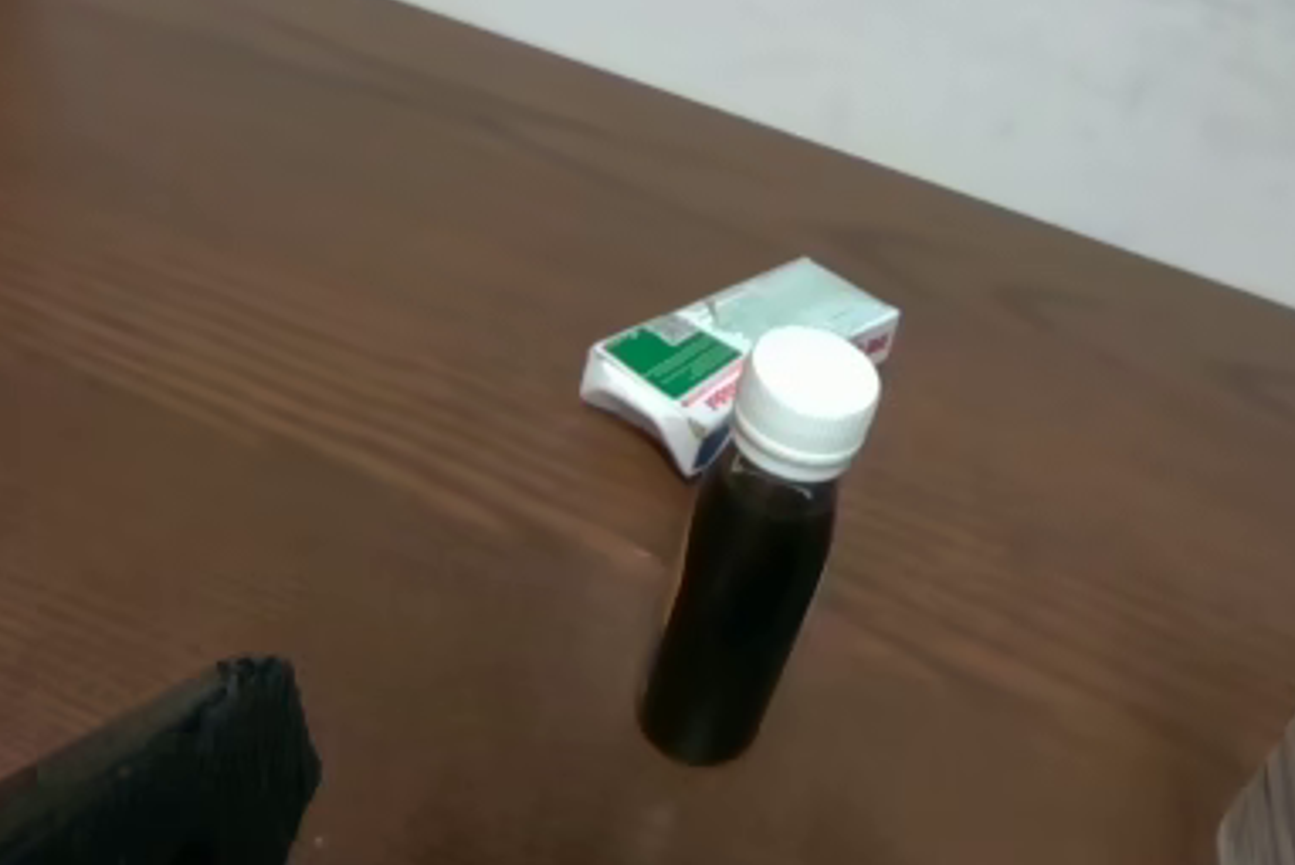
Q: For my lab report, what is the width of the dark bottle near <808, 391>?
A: 0.030 m
